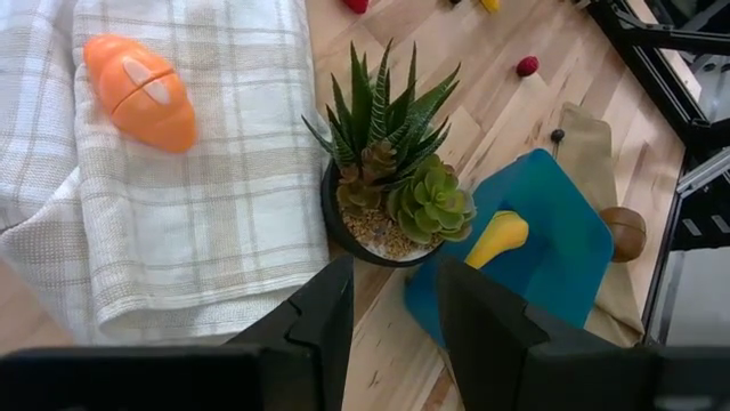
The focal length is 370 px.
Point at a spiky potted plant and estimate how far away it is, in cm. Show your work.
Location: (396, 206)
Endpoints: (378, 70), (401, 265)
Apparent size = sqrt((401 - 378)^2 + (265 - 70)^2) = 196 px
Real size ≈ 12.6 cm
Depth = focal length * real size / apparent size = 370 * 12.6 / 196 = 23.8 cm
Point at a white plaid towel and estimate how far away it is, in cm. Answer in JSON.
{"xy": [161, 243], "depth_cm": 21.4}
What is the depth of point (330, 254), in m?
0.291
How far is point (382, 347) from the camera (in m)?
0.298
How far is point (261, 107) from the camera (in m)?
0.259
